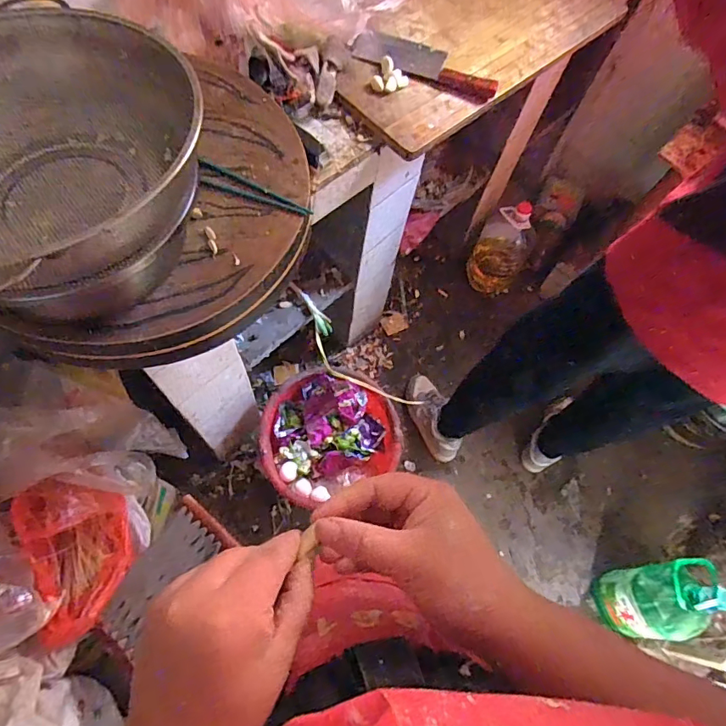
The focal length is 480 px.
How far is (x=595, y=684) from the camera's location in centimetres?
25.6

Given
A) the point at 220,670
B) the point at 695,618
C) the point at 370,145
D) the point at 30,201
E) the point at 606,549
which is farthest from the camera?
the point at 606,549

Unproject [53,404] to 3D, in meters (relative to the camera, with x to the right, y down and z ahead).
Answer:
(-0.617, 0.084, 0.950)

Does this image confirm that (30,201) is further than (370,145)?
No

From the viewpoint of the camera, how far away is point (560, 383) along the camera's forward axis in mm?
1467

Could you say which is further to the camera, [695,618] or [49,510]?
[695,618]

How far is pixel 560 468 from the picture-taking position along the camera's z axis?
4.722 feet

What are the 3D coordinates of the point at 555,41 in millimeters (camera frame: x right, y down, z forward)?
(366, -610, 902)

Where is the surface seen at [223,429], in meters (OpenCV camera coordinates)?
(-0.335, 0.160, 1.144)

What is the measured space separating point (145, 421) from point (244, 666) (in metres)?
0.90

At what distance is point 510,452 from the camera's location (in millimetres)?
1420

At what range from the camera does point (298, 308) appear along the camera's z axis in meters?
1.11

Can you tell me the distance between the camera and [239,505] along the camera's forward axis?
1327mm

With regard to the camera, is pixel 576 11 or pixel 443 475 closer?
pixel 576 11

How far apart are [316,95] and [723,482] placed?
154.3 cm

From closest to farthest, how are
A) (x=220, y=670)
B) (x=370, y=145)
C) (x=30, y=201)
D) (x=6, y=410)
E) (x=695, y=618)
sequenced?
(x=220, y=670), (x=30, y=201), (x=370, y=145), (x=6, y=410), (x=695, y=618)

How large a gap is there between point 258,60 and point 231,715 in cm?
76.2

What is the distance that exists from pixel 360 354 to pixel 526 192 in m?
0.98

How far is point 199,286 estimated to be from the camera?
551 mm

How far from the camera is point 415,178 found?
976mm

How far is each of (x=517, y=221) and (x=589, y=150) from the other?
0.56 metres

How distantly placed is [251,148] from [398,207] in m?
0.45

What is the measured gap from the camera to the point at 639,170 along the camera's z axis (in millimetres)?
1566
